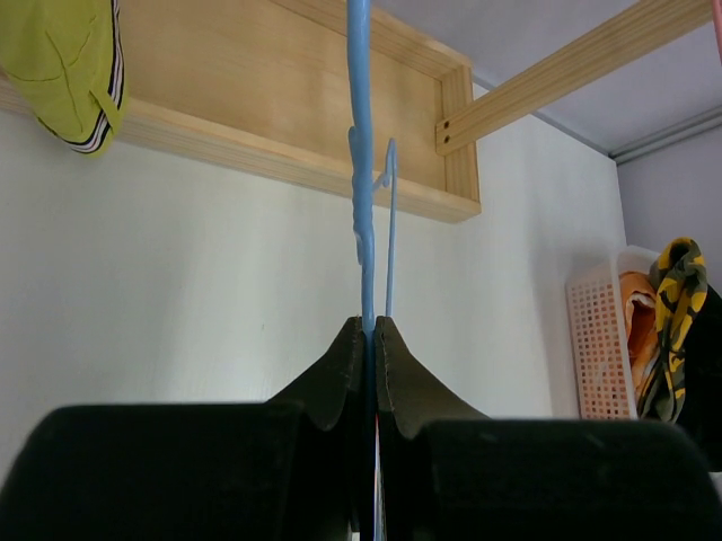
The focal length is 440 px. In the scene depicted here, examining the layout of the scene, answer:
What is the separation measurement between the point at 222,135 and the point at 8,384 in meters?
0.256

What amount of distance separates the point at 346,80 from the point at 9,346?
1.457 feet

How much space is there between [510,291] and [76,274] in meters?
0.540

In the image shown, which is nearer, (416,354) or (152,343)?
(152,343)

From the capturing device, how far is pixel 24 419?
31.8cm

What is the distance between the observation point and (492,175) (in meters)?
0.686

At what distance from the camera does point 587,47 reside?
1.433 ft

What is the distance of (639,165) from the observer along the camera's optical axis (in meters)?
0.940

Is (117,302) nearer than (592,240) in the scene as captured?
Yes

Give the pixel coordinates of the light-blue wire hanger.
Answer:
(361, 135)

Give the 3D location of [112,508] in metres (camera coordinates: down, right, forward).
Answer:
(0.016, -0.017, 0.030)

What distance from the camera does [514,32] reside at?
0.655 m

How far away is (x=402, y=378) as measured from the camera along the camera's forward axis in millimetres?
91

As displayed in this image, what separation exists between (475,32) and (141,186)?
531 millimetres

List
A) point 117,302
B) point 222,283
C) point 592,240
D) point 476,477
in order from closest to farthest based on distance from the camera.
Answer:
point 476,477
point 117,302
point 222,283
point 592,240

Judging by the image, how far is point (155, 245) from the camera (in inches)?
15.44

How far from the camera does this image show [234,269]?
428 mm

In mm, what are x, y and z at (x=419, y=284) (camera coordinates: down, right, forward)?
(17, 66, 556)
